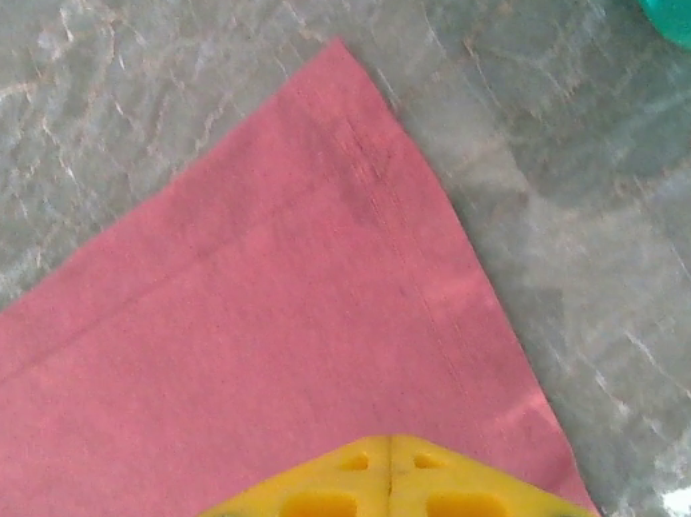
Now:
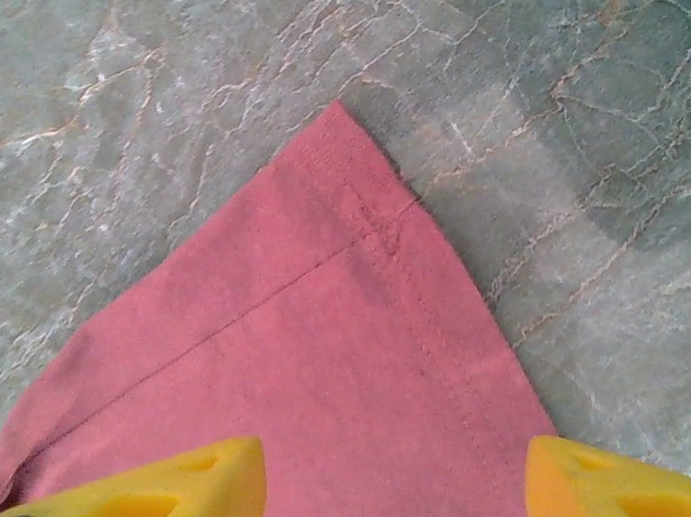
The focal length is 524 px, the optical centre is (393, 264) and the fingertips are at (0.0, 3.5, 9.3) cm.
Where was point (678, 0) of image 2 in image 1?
out of view
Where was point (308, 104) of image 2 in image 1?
[254, 58]
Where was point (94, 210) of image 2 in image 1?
[62, 156]
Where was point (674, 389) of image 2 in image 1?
[579, 307]
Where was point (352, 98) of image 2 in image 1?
[292, 51]
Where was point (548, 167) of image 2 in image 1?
[463, 108]
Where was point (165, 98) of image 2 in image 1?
[127, 54]
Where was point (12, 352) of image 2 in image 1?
out of view
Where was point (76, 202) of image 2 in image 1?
[46, 150]
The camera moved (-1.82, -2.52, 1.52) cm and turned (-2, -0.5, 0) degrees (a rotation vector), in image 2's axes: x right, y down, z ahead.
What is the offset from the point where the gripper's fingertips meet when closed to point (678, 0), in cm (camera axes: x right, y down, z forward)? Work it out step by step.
Match in image 1: out of view, so can't triangulate
Depth by eye ≈ 12.4 cm
Right of the camera = (x - centre x) * depth / focal length = (678 - 393) * 12.4 / 524 = 6.7 cm
Down from the camera = (y - centre y) * depth / focal length = (0 - 264) * 12.4 / 524 = -6.2 cm
Offset = (right, down, depth) - fingertips = (6.7, -6.2, 12.4) - (0.0, 3.5, 9.3) = (6.7, -9.7, 3.1) cm
Would the fingertips close on that exact spot? no
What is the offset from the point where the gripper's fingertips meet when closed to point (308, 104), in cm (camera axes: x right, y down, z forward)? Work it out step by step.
Match in image 1: (254, 58)
Lens distortion: small
Without the rotation = (254, 58) rotated by (2, 0.5, 0) degrees = (257, 37)
Shift in y = 37 - 104 = -67 px
Pixels from centre = 37 - 264 = -227 px
Depth = (focal length * move down - pixels from centre * move ahead) / shift = (524 * (-2.52) - (-227) * 1.52) / (-67) = (-1320.48 - (-345.04)) / (-67) = -975.44 / (-67) = 14.6 cm
Right of the camera = (x - centre x) * depth / focal length = (308 - 393) * 14.6 / 524 = -2.4 cm
Down from the camera = (y - centre y) * depth / focal length = (104 - 264) * 14.6 / 524 = -4.5 cm
Offset = (right, down, depth) - fingertips = (-2.4, -4.5, 14.6) - (0.0, 3.5, 9.3) = (-2.4, -8.0, 5.3) cm
Would the fingertips close on that exact spot? no
